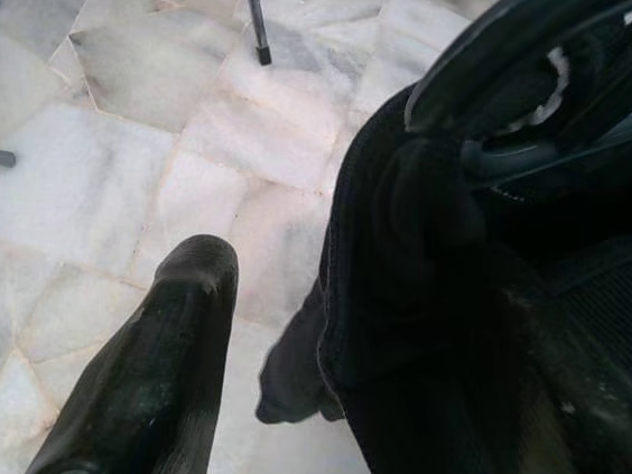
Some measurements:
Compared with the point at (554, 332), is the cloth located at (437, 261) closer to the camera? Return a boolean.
False
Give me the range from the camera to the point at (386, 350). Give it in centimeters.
Roughly 10.1 cm
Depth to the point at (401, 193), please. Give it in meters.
Roughly 0.087 m
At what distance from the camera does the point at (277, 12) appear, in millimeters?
Roughly 966 mm
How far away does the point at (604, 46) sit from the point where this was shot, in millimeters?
Roughly 69 mm
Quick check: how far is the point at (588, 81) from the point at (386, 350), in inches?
Roughly 2.5 in
